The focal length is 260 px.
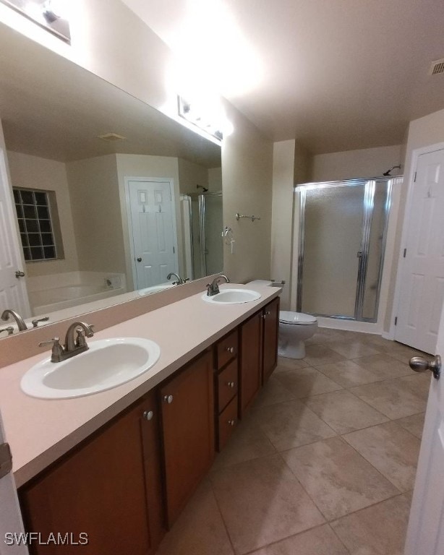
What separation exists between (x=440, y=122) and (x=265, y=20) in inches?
79.9

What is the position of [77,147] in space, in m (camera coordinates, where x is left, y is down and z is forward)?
(0.67, -0.60, 1.21)

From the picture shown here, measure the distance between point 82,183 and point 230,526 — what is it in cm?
170

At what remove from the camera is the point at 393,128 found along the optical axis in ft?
9.18

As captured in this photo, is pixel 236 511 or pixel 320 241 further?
pixel 320 241

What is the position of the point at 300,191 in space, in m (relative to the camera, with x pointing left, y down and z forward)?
(-1.00, -1.10, 3.35)

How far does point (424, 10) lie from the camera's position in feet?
4.25

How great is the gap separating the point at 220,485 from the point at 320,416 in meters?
0.86

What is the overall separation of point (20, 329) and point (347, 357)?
2729 mm

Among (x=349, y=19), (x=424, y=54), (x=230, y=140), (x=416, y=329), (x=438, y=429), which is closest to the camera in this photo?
(x=438, y=429)

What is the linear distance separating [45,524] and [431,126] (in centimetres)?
361

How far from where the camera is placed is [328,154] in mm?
3676

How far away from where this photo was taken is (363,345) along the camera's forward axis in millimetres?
2967

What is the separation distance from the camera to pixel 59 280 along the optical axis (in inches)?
45.3

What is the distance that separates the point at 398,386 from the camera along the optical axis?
7.20 feet

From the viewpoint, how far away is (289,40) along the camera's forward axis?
1521 millimetres

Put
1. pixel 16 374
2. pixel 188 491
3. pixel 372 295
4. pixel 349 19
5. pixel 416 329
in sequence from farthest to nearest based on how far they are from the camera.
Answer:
1. pixel 372 295
2. pixel 416 329
3. pixel 349 19
4. pixel 188 491
5. pixel 16 374

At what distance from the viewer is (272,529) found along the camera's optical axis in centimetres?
117

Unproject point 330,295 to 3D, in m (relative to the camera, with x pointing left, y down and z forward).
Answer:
(-1.53, 0.25, 3.68)

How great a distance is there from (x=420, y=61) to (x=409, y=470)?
2.47 metres

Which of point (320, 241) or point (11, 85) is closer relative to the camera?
point (11, 85)

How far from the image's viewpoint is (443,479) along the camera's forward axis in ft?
2.01

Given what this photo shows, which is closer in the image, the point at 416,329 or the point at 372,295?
the point at 416,329
